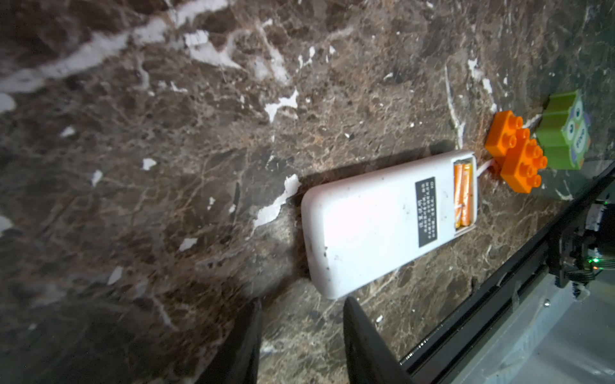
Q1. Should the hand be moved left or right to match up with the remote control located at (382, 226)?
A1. Right.

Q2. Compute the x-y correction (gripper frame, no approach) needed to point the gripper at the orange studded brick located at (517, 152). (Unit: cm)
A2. 17.5 cm right, 3.2 cm up.

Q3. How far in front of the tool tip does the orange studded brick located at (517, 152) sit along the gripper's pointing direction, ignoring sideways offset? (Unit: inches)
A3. About 4.0 in.

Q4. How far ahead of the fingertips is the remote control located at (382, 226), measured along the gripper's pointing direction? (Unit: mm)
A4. About 30 mm.

